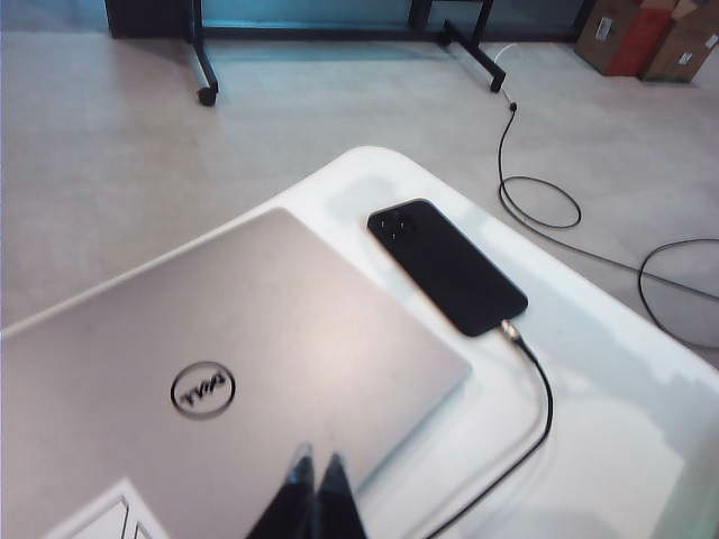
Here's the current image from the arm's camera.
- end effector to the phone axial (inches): 13
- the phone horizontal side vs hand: right
